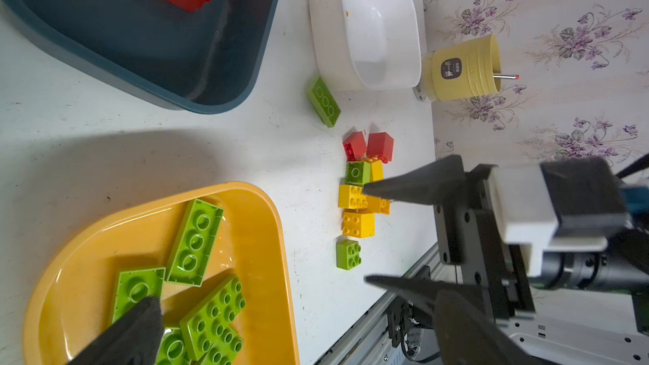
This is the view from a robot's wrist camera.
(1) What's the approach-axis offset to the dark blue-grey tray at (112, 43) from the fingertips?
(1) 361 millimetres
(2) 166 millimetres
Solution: 2
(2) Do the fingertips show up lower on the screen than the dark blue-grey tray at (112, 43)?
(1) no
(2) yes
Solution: 2
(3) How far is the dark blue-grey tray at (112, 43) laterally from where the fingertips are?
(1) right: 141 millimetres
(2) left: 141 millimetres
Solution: 2
